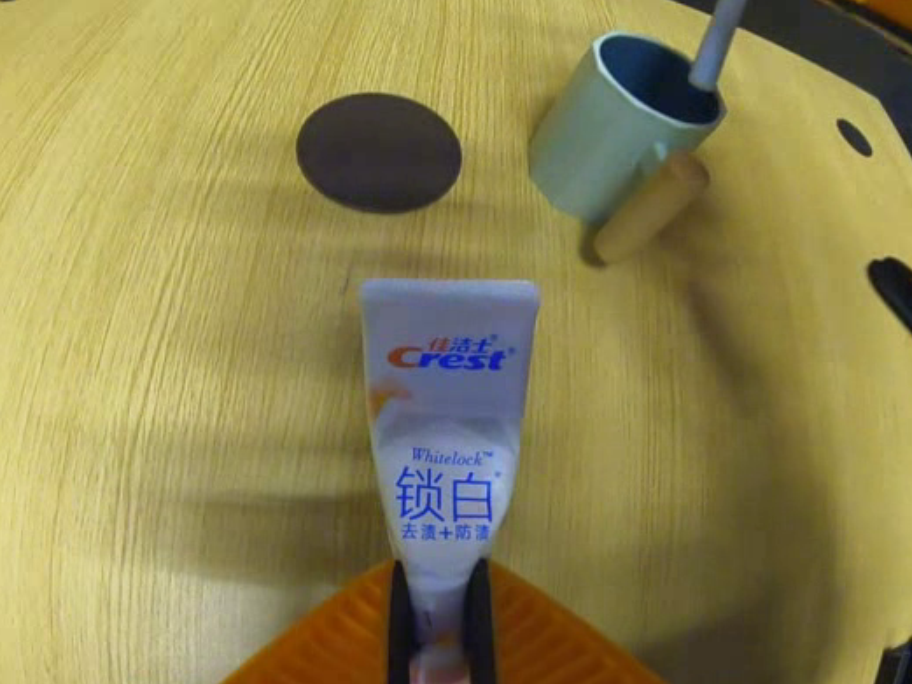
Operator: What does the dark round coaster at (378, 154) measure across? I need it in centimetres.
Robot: Approx. 11.5 cm
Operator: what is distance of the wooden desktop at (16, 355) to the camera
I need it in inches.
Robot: Approx. 10.4 in
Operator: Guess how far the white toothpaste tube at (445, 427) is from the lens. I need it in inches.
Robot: Approx. 5.2 in
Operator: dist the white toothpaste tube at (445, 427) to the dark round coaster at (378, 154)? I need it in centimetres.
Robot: Approx. 28.4 cm
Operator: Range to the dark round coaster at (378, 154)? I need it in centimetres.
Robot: Approx. 36.2 cm
